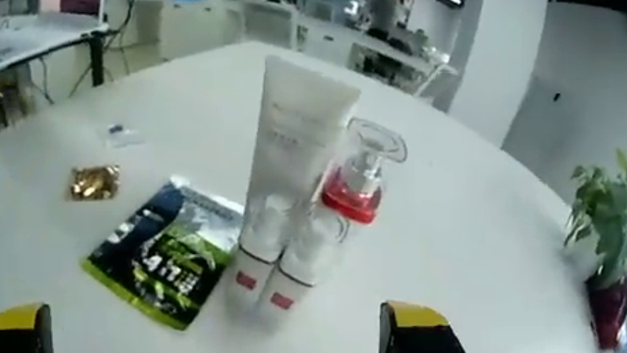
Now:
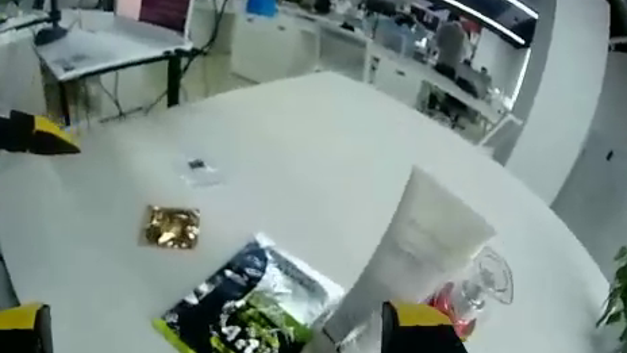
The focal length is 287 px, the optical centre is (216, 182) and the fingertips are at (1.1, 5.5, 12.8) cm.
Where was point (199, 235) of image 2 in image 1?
[119, 186]
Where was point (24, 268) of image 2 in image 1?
out of view
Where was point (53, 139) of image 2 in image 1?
out of view
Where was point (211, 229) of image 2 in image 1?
[130, 179]
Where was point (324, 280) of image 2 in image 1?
[239, 208]
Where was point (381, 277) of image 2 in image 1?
[265, 167]
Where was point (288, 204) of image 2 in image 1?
[203, 151]
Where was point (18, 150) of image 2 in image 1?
out of view
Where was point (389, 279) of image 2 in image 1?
[275, 169]
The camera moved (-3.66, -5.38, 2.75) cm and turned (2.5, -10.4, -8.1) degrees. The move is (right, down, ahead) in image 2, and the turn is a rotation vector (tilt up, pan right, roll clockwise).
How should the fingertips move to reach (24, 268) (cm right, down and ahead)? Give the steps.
In image 1: out of view, so can't triangulate
Depth: about 25.0 cm
Right of the camera: about -20.7 cm
Down from the camera: about 9.3 cm
From the fingertips = (right, down, depth) - fingertips = (-20.7, 9.3, 25.0) - (1.1, 5.5, 12.8) = (-21.8, 3.8, 12.2) cm
Would closing now pinch that exact spot? no
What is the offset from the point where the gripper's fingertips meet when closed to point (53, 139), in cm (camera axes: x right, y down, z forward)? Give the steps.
In image 1: out of view, so can't triangulate
Depth: about 20.6 cm
Right of the camera: about -13.4 cm
Down from the camera: about -3.5 cm
From the fingertips = (right, down, depth) - fingertips = (-13.4, -3.5, 20.6) - (1.1, 5.5, 12.8) = (-14.5, -9.0, 7.8) cm
Would closing now pinch that exact spot? no
